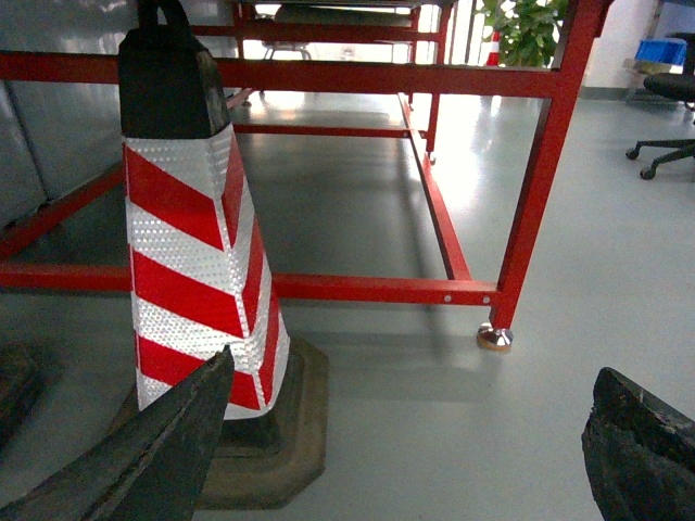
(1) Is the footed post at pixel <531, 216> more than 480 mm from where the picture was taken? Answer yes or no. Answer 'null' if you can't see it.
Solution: yes
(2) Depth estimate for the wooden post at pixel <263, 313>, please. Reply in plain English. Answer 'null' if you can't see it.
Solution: null
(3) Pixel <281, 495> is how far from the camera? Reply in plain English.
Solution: Close to 627 mm.
